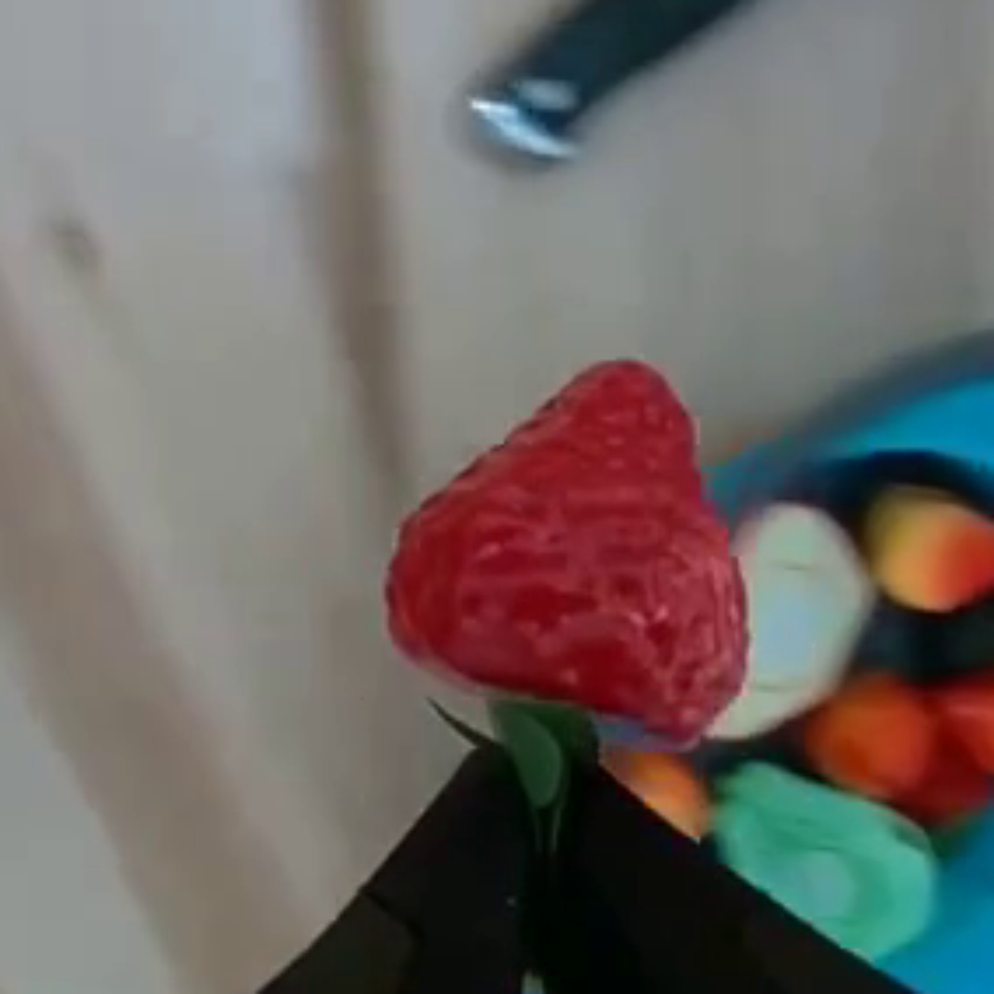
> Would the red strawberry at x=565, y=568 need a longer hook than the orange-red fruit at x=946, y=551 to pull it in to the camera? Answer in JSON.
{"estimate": "no"}
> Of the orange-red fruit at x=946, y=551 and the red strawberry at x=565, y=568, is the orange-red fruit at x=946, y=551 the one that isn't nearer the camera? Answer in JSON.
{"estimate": "yes"}
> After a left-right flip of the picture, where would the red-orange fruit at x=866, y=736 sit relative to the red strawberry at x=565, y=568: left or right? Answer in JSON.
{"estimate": "left"}
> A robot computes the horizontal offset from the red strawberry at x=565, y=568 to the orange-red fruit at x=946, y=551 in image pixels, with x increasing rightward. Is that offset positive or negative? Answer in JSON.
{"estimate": "positive"}
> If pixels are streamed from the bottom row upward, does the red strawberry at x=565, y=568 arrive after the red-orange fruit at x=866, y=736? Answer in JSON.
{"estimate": "yes"}
